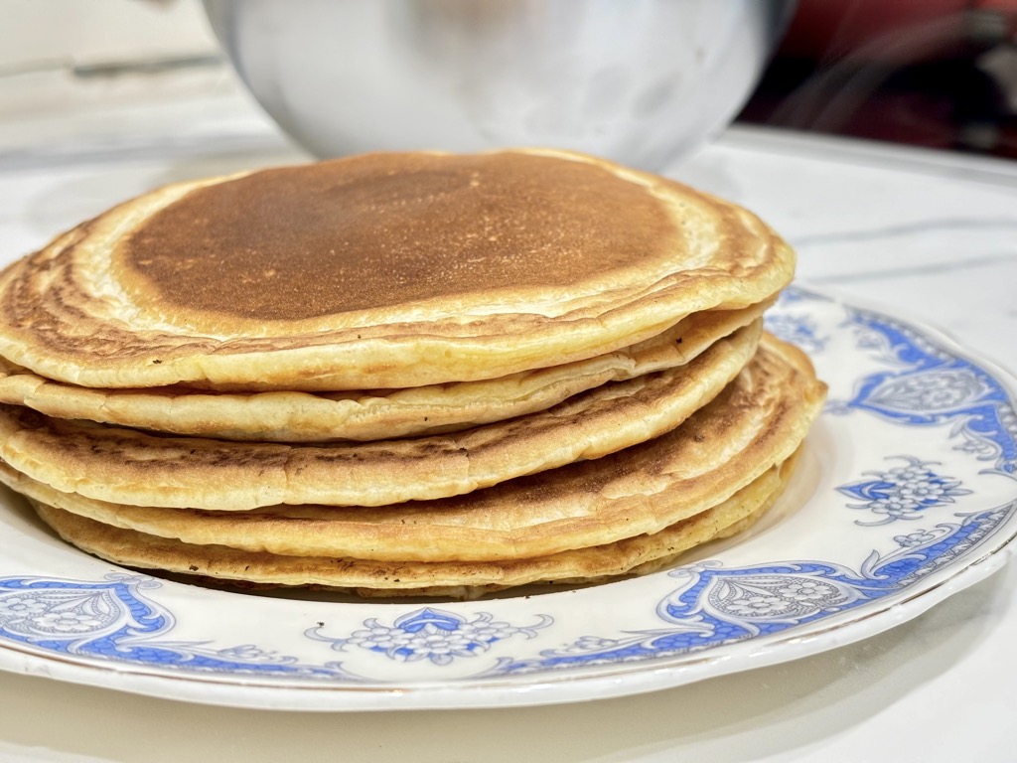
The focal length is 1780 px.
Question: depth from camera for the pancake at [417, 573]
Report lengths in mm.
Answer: 349mm

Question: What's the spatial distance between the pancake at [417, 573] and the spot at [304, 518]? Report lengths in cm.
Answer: 2.6cm

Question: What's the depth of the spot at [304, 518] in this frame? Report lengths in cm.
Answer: 35.4cm

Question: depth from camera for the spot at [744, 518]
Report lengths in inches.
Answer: 15.0in

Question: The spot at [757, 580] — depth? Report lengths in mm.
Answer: 344mm

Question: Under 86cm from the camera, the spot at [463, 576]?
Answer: yep

